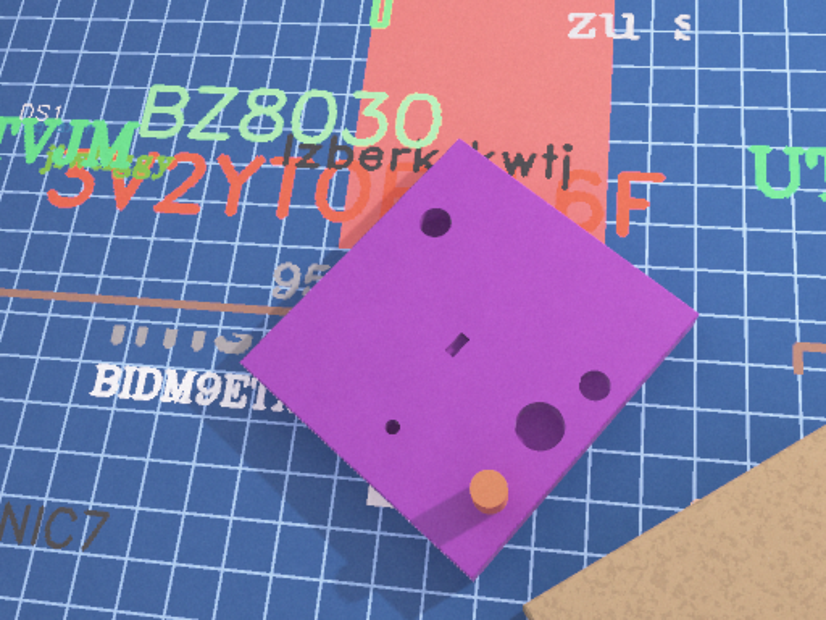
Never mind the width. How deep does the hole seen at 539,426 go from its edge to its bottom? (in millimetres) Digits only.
9
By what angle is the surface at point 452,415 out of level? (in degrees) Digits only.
0
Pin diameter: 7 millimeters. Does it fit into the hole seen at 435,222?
yes
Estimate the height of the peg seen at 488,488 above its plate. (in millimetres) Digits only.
15
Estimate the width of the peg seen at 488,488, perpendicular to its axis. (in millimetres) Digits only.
13
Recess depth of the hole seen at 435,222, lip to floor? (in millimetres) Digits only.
10
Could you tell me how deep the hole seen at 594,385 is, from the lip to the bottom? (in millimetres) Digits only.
6
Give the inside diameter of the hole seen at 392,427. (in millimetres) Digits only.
6
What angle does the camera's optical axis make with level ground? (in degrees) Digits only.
68
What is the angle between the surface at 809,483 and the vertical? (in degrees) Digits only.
90
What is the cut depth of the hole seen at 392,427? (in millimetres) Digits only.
6
